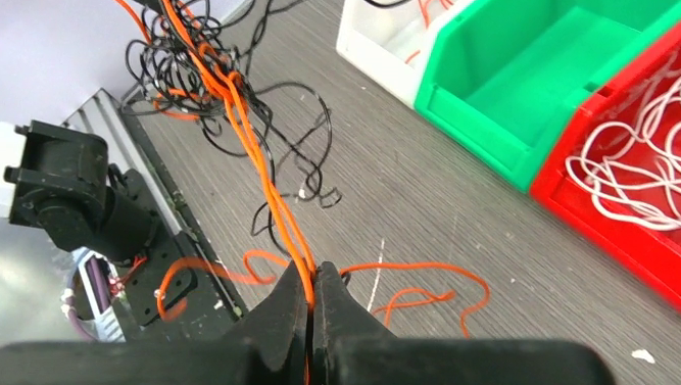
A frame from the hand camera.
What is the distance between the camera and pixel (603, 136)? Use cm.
28.5
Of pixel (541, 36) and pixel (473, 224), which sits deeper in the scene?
pixel (541, 36)
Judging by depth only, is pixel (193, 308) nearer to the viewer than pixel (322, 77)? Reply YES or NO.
YES
